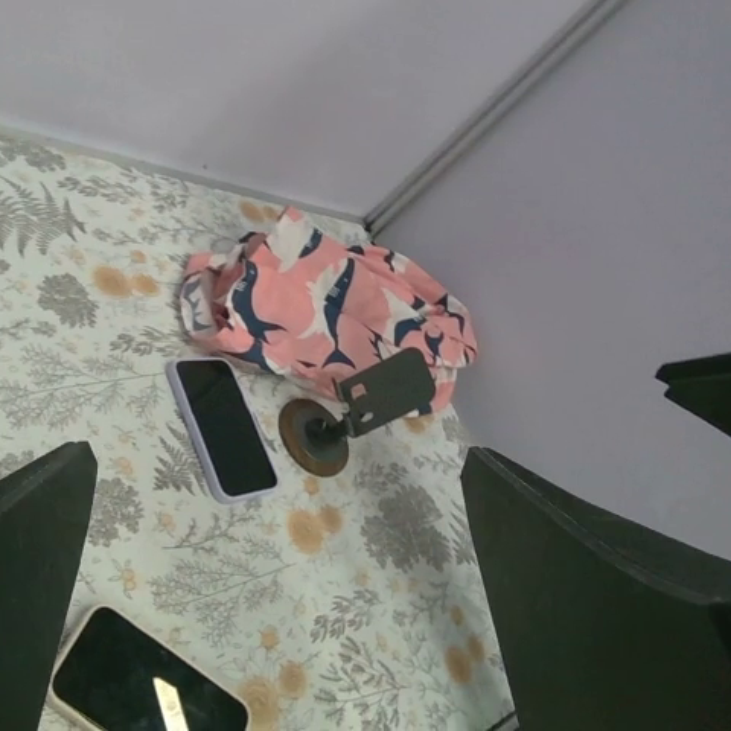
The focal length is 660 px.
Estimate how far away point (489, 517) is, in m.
0.130
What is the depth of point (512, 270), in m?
0.968
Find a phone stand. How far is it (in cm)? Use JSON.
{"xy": [387, 389], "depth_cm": 66.6}
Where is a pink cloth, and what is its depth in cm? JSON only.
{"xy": [302, 303], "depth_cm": 74.5}
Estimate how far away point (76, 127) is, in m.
0.732
